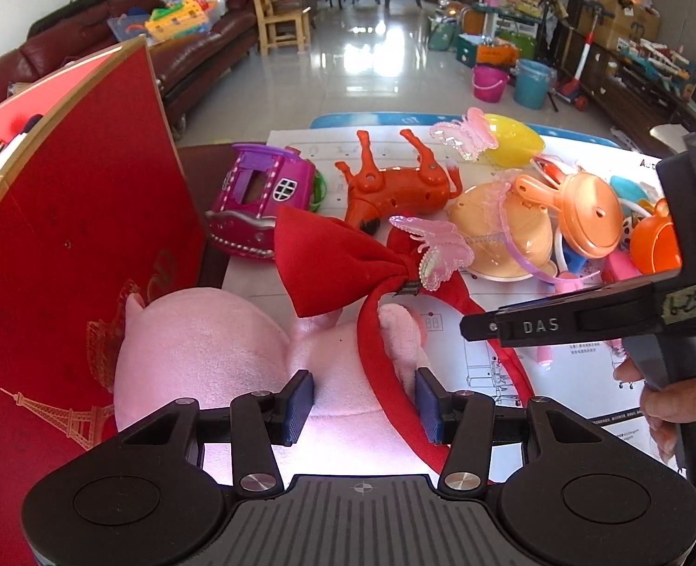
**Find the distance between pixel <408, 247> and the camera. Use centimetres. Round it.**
roughly 25 centimeters

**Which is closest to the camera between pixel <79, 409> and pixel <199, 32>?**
pixel <79, 409>

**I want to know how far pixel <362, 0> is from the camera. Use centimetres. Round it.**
roughly 340 centimeters

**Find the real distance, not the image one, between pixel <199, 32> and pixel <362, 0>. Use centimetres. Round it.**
roughly 317 centimeters

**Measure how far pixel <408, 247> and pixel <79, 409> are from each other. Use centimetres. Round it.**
roughly 24 centimeters

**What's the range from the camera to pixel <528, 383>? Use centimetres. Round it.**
roughly 23 centimeters

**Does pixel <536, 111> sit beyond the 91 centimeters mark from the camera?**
yep

